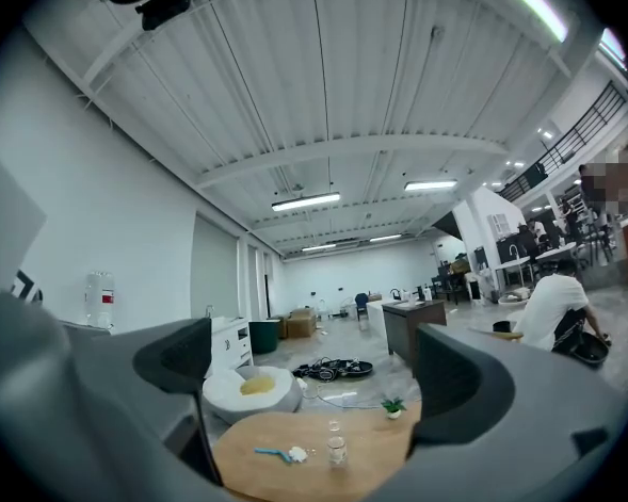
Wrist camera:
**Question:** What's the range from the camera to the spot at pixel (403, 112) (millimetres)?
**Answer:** ~1410 millimetres

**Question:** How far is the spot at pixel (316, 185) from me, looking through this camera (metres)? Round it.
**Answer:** ~2.72 metres

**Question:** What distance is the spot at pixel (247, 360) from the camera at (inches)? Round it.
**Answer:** ~83 inches

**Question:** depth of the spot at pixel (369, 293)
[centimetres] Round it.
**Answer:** ~499 centimetres

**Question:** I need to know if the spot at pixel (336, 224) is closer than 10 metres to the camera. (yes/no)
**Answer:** Yes

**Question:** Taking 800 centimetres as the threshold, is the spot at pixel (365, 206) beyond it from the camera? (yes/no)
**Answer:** No

